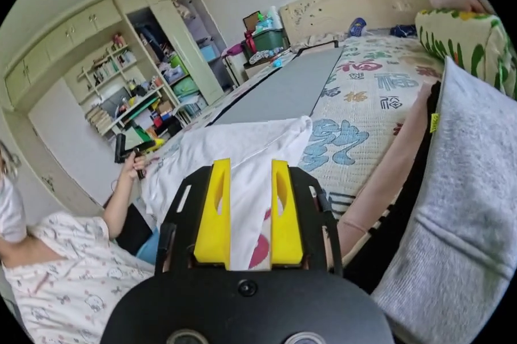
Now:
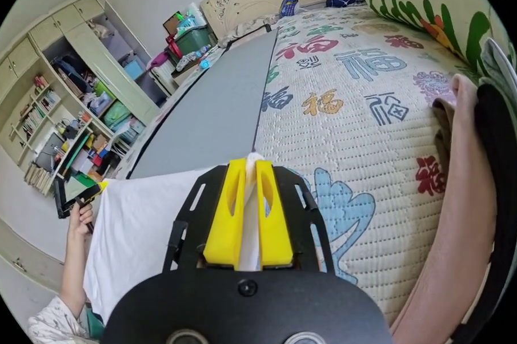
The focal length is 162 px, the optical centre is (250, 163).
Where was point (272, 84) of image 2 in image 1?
[330, 84]
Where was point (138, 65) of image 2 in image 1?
[213, 50]
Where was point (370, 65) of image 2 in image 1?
[394, 82]
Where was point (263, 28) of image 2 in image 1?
[332, 43]
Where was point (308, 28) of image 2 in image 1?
[367, 51]
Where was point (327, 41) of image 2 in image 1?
[374, 64]
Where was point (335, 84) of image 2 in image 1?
[367, 89]
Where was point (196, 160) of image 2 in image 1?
[275, 114]
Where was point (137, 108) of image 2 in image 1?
[205, 87]
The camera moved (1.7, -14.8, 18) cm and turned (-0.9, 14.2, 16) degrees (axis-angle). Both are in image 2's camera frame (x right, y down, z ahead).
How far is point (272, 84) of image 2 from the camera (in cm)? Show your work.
Same point in image 1: (330, 84)
Lens distortion: too large to triangulate
Depth ~ 32.8 cm
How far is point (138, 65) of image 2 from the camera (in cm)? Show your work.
Same point in image 1: (213, 50)
Lens distortion: too large to triangulate
Depth ~ 188.6 cm
